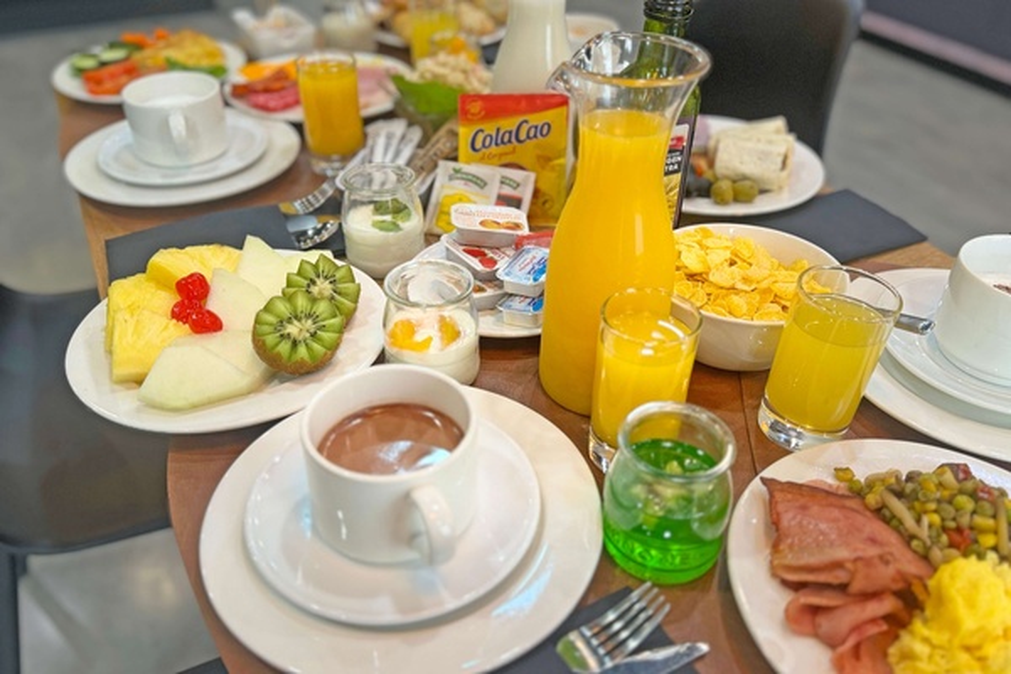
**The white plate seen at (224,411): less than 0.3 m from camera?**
no

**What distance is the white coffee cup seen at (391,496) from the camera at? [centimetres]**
57.3 cm

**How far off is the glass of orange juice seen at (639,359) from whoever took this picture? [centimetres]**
64.9 cm

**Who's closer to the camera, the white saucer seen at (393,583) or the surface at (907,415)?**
the white saucer seen at (393,583)

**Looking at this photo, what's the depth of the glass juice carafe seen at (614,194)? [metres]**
0.667 m

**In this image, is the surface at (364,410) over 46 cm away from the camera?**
yes

